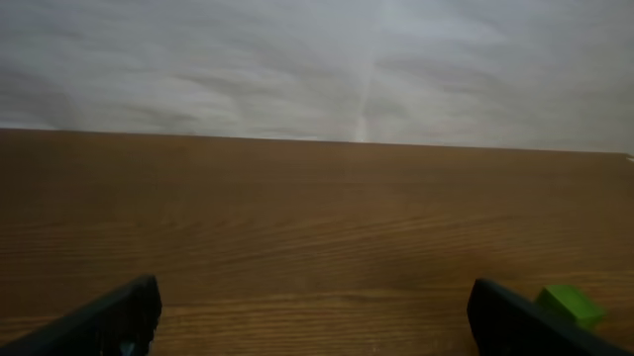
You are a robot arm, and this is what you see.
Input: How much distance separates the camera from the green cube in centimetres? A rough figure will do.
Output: Roughly 30 centimeters
